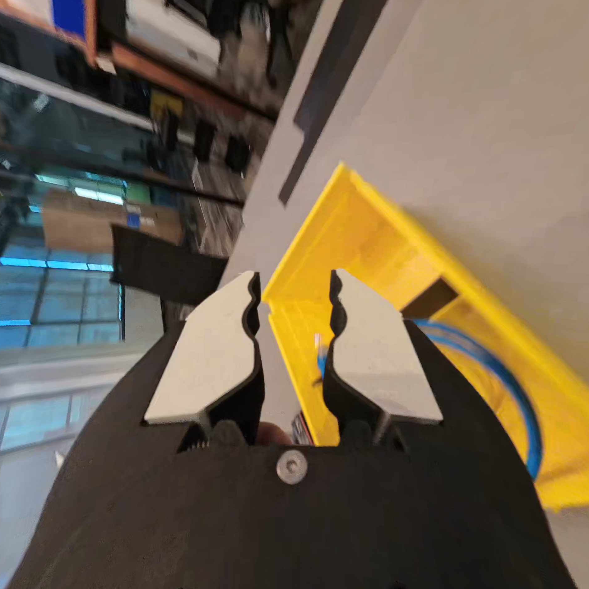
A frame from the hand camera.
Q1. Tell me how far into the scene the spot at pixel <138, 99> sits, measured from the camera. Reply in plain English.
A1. Looks like 3.97 meters.

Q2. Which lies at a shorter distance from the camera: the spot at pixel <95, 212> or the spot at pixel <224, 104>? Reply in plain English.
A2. The spot at pixel <224, 104> is nearer the lens.

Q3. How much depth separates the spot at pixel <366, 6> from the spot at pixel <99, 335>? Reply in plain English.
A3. 4.42 meters.

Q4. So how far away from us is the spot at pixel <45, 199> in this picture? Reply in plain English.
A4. Maybe 2.82 meters.

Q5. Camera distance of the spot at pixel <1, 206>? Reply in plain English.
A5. Roughly 4.21 meters from the viewpoint.

